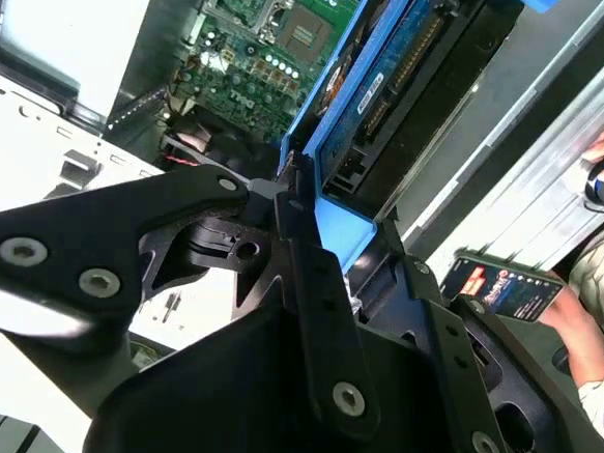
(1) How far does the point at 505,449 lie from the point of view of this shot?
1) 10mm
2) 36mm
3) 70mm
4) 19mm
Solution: 3) 70mm
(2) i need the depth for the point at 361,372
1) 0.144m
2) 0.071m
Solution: 2) 0.071m
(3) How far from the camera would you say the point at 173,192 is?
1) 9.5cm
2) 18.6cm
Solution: 1) 9.5cm
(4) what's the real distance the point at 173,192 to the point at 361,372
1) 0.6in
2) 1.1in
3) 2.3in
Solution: 3) 2.3in
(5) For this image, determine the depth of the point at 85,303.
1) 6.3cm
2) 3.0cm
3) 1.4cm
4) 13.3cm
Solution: 1) 6.3cm
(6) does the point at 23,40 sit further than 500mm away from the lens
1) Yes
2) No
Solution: 2) No
